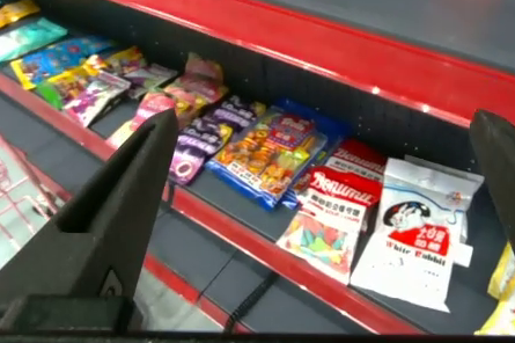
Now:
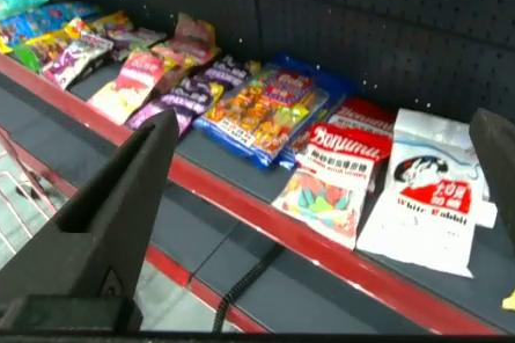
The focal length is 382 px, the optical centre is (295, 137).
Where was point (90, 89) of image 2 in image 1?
[110, 128]
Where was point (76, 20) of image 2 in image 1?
[94, 57]
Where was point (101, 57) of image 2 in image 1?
[118, 96]
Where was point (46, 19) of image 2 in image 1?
[66, 55]
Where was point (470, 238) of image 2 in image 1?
[448, 277]
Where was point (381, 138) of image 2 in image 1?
[372, 183]
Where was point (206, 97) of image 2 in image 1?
[216, 138]
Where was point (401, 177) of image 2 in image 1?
[389, 222]
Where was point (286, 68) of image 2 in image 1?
[288, 112]
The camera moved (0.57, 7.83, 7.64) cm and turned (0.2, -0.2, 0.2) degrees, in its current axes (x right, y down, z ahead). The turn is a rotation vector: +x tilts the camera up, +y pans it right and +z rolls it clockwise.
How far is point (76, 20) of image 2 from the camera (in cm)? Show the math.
Same point in image 1: (94, 57)
Lens distortion: small
With the camera's turn undone = (94, 57) rotated by (-0.2, 0.2, -0.2) degrees = (96, 59)
Parallax in y = 59 - 20 = 39 px
Pixels from centre = 59 - 137 = -78 px
Depth = (focal length * move down - pixels from centre * move ahead) / parallax = (382 * 7.83 - (-78) * 7.64) / 39 = (2991.06 - (-595.92)) / 39 = 3586.98 / 39 = 92.0 cm
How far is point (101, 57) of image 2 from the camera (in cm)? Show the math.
Same point in image 1: (118, 96)
Lens distortion: small
With the camera's turn undone = (118, 96) rotated by (-0.2, 0.2, -0.2) degrees = (120, 98)
Parallax in y = 98 - 57 = 41 px
Pixels from centre = 98 - 137 = -39 px
Depth = (focal length * move down - pixels from centre * move ahead) / parallax = (382 * 7.83 - (-39) * 7.64) / 41 = (2991.06 - (-297.96)) / 41 = 3289.02 / 41 = 80.2 cm
